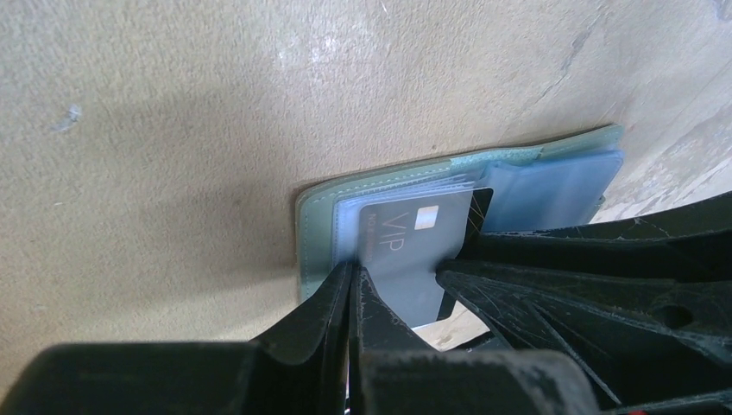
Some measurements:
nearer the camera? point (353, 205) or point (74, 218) Point (74, 218)
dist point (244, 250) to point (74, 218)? 4.7 cm
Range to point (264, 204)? 11.5 cm
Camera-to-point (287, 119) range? 10.0 cm
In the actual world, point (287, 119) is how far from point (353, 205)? 3.9 cm
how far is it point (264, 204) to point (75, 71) 5.6 cm
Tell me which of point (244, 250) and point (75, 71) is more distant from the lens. Point (244, 250)
